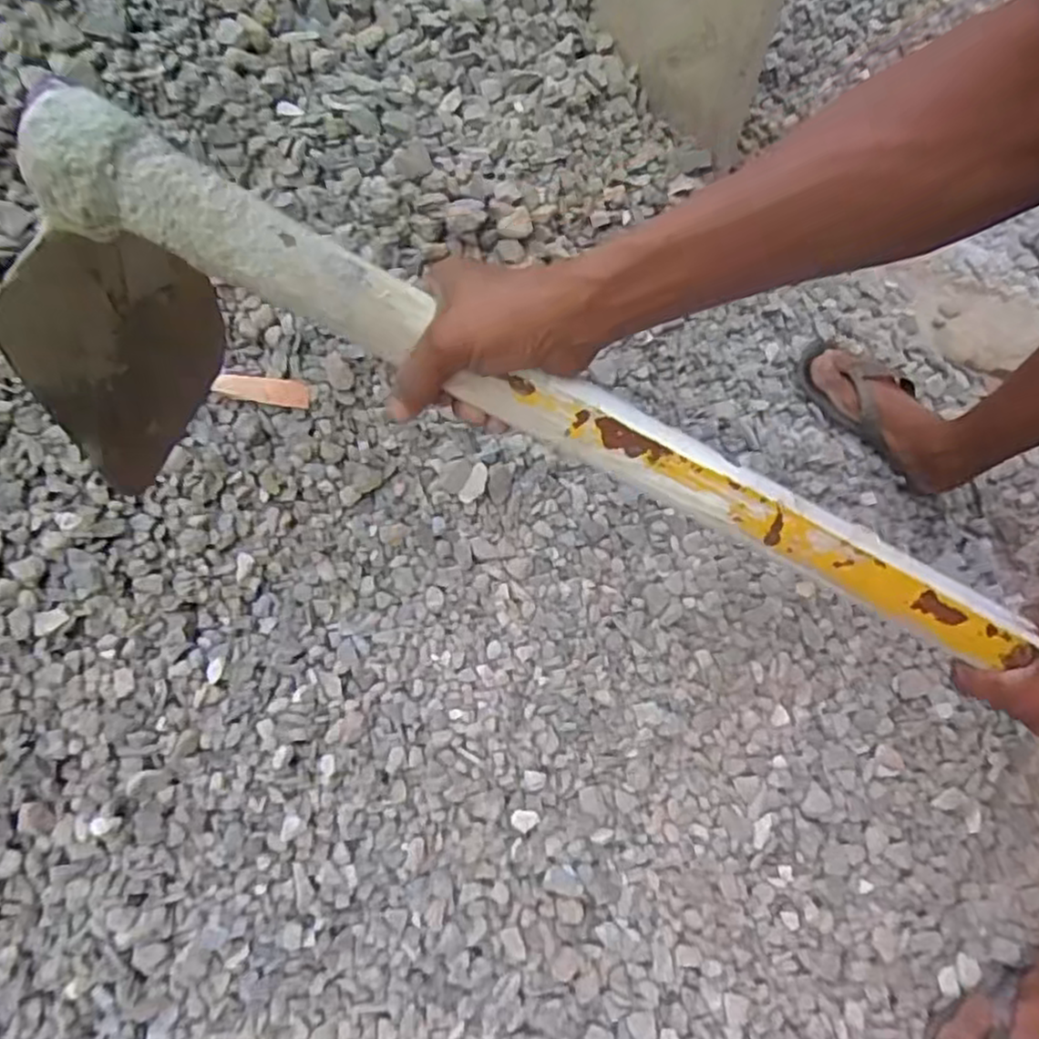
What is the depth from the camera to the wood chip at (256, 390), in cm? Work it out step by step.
Edge pixels: (212, 385), (312, 398)
Physical span across the line of sight ≈ 9.0 cm
Span in the image = √((312 - 212)² + (398 - 385)²) = 101 px
Focal length ≈ 730 px
Distance from the camera = focal length · physical span / span in the image = 730 · 9.0 / 101 = 65.0 cm
